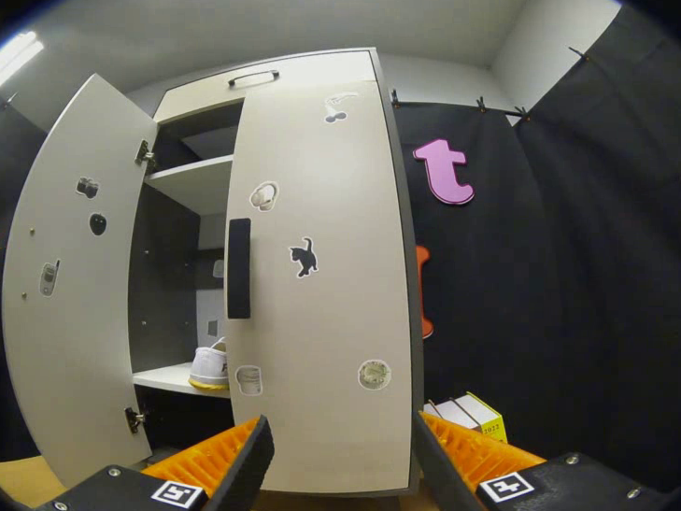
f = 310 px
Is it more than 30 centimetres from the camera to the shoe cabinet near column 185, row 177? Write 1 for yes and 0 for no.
1
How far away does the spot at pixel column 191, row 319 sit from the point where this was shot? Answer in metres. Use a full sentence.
Relative to the camera, the spot at pixel column 191, row 319 sits at a depth of 0.682 metres.
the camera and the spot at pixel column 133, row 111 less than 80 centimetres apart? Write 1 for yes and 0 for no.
1
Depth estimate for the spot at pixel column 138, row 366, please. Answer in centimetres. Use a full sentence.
The spot at pixel column 138, row 366 is at a depth of 45.4 centimetres.
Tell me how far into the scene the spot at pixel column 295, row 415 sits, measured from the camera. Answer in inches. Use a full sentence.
Looking through the camera, the spot at pixel column 295, row 415 is about 13.7 inches away.
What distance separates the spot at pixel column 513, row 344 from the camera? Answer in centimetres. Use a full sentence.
Relative to the camera, the spot at pixel column 513, row 344 sits at a depth of 72.0 centimetres.
